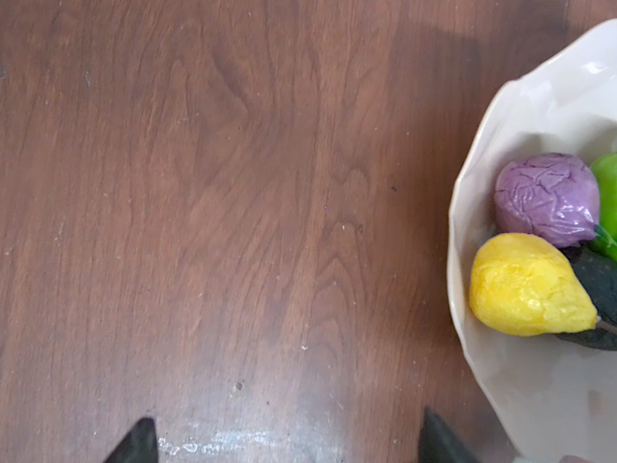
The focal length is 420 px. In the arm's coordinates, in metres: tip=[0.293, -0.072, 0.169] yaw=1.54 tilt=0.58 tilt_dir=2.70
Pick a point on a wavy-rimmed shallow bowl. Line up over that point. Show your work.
Wavy-rimmed shallow bowl: pixel (607, 70)
Where the gripper would land: (226, 299)
Error right in the picture ≈ 0.239 m
Error up in the picture ≈ 0.133 m
Picture right, in the arm's axes = (cos(yaw), sin(yaw)) = (cos(1.54), sin(1.54)) = (0.031, 1.000)
Picture up, in the arm's axes = (-sin(yaw), cos(yaw)) = (-1.000, 0.031)
Move = error right × picture right + error up × picture up = 0.239 × (0.031, 1.000) + 0.133 × (-1.000, 0.031) = (-0.126, 0.243) m
New position = tip + move = (0.293, -0.072) + (-0.126, 0.243) = (0.167, 0.171) m
Length of the move = √((-0.126)² + 0.243²) = 0.274 m
Already lined up (within 0.02 m)? 0.274 ≥ 0.02, so no
